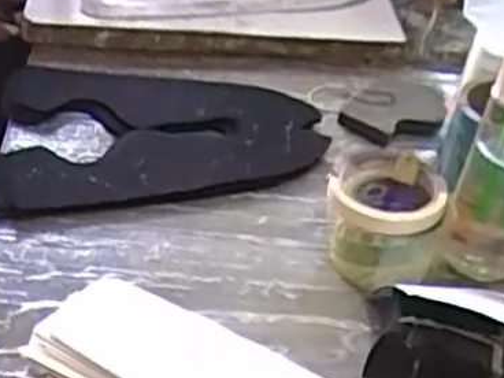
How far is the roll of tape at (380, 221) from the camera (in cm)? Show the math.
Endpoints: (370, 149), (370, 292)
True span ≈ 12.1 cm
Span in the image = 292 − 149 = 143 px
Focal length ≈ 850 px
Depth = focal length × true span ÷ span in the image = 850 × 12.1 ÷ 143 = 71.9 cm
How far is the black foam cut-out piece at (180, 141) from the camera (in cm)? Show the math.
Endpoints: (0, 175), (330, 139)
True span ≈ 35.5 cm
Span in the image = √((330 − 0)² + (175 − 139)²) = 332 px
Depth = focal length × true span ÷ span in the image = 850 × 35.5 ÷ 332 = 90.9 cm
